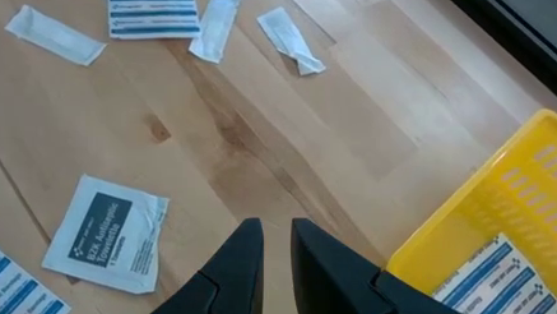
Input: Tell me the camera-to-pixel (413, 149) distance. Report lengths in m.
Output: About 0.282 m.
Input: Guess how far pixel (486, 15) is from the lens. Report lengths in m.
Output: About 0.355 m.
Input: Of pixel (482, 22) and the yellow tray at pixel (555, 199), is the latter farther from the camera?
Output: Nope.
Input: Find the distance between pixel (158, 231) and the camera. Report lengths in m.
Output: About 0.213 m.
